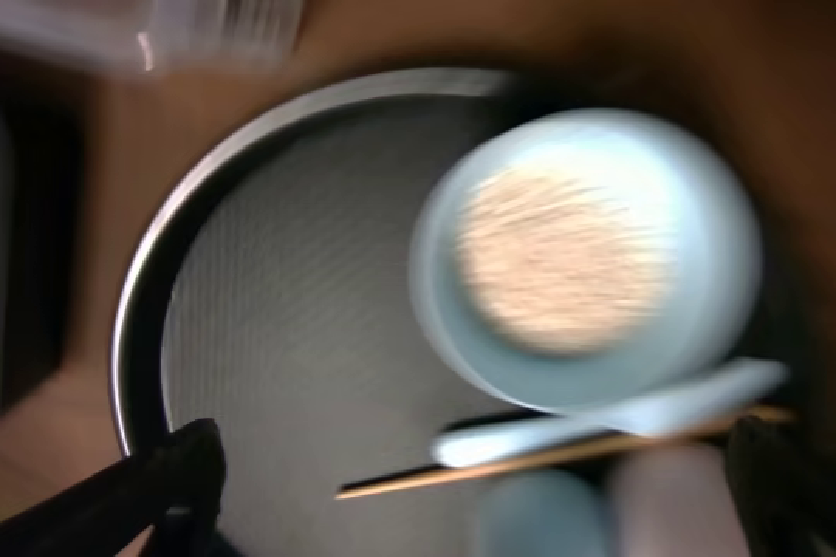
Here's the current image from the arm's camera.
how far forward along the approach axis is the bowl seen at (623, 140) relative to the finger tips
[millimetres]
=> The axial distance from the jaws to the bowl seen at (623, 140) is 137 mm.
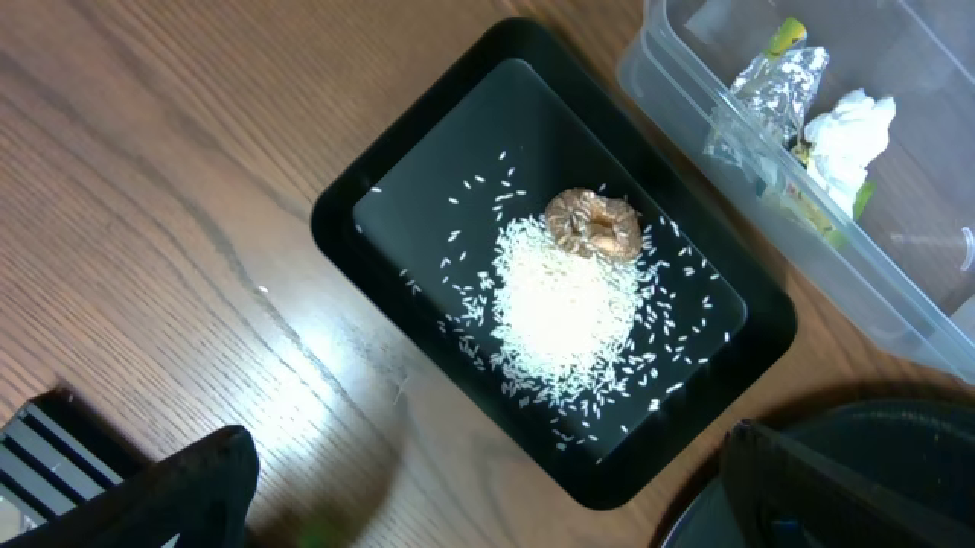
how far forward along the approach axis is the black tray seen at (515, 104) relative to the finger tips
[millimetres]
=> The axial distance from the jaws to the black tray seen at (515, 104) is 271 mm.
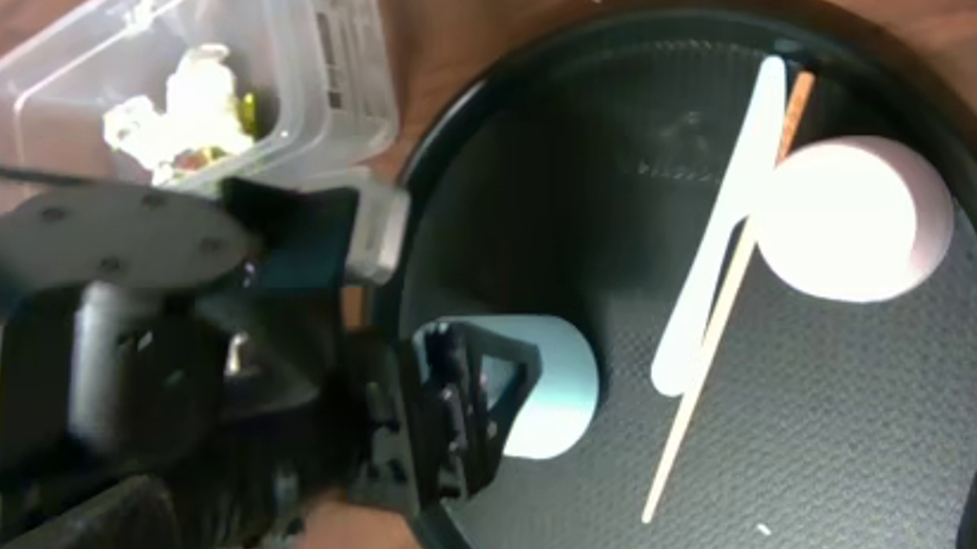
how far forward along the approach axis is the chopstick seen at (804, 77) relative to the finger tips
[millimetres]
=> The axial distance from the jaws to the chopstick seen at (804, 77) is 291 mm.
